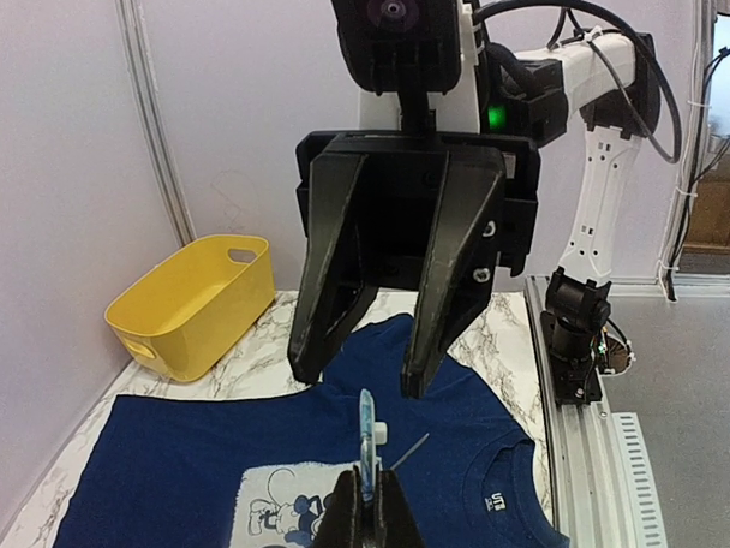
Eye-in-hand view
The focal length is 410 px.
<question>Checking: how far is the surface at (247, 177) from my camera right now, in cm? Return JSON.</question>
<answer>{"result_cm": 76.9}</answer>
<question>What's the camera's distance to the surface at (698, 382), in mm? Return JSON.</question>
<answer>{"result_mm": 449}</answer>
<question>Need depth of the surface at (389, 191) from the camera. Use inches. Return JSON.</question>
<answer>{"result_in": 6.0}</answer>
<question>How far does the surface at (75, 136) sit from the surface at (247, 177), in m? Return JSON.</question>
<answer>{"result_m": 0.349}</answer>
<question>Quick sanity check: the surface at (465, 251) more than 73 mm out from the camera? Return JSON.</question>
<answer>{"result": true}</answer>
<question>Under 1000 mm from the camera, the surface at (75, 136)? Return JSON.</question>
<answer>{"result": true}</answer>
